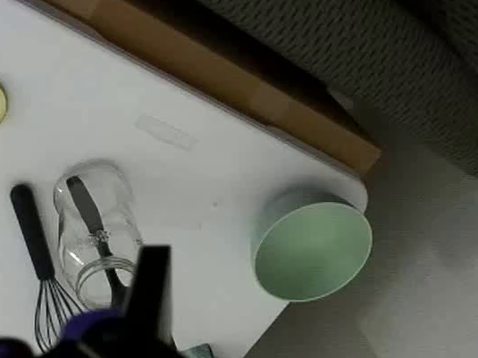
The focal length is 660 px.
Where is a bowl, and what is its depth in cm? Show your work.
Pixel: (313, 254)
Edge pixels: (253, 245), (372, 245)
Size in pixels = 372 − 253 = 119 px
Real size ≈ 15.5 cm
Depth = focal length × real size / size in pixels = 660 × 15.5 / 119 = 86.0 cm
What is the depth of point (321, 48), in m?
0.772
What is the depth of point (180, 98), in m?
0.697
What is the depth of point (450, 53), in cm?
84.0
